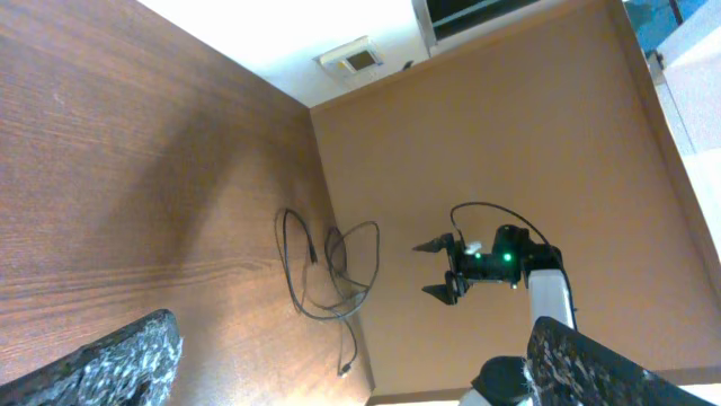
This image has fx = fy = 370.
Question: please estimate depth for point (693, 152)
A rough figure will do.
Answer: 1.77 metres.

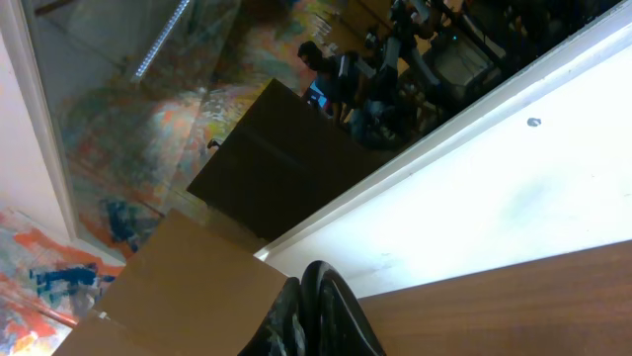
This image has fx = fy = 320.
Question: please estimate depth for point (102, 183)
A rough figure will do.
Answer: 2.22 metres.

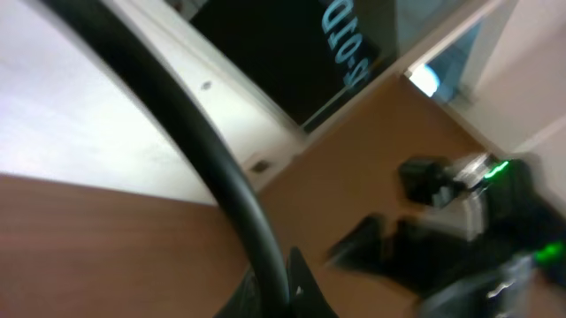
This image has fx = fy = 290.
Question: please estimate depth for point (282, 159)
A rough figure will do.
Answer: 1.04 metres.

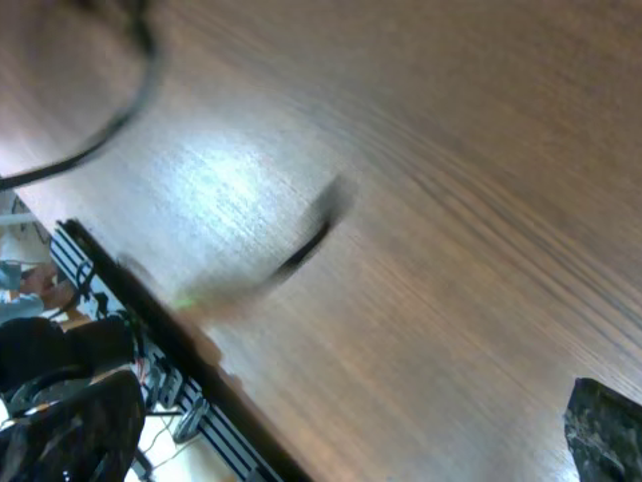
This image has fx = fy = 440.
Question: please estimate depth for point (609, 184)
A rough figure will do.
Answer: 0.25 metres.

